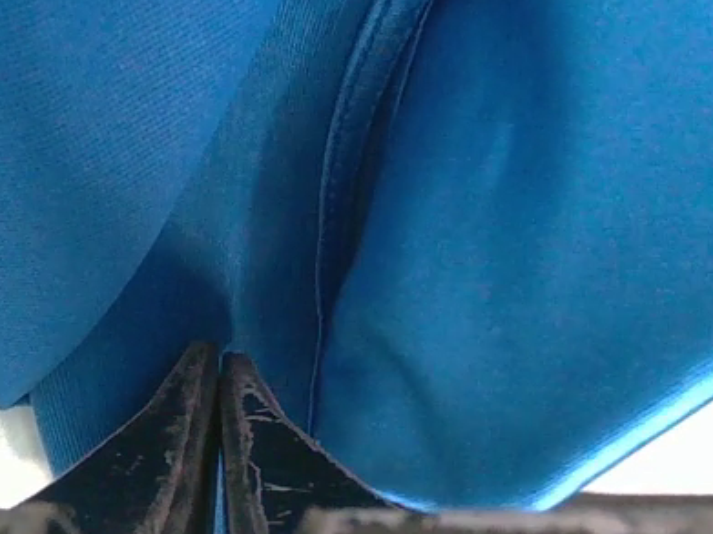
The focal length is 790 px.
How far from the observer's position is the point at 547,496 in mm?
128

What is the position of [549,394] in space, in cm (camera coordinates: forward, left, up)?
(12.5, -2.8, -1.9)

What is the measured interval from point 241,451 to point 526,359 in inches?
2.09

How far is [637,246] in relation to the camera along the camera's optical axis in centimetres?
11.8

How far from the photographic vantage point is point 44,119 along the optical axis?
0.306ft

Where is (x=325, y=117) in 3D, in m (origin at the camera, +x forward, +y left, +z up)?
(0.136, 0.006, 0.026)

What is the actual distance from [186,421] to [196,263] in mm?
35

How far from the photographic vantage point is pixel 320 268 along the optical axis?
14.8cm

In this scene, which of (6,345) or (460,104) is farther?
(460,104)

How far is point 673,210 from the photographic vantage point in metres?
0.12

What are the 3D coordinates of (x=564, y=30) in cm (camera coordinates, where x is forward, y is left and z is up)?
(12.1, -2.9, 3.4)

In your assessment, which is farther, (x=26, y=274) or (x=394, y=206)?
(x=394, y=206)

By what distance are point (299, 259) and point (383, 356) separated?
23 mm

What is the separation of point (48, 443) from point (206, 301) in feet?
0.12

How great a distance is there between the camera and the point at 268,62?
123mm

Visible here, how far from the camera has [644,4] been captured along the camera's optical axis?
11.6 centimetres

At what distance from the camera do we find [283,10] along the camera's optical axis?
0.12 meters

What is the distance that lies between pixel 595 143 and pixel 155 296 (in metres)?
0.07

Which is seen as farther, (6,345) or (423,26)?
(423,26)

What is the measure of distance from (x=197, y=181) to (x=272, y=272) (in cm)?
2.6

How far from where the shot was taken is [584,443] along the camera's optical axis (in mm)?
123
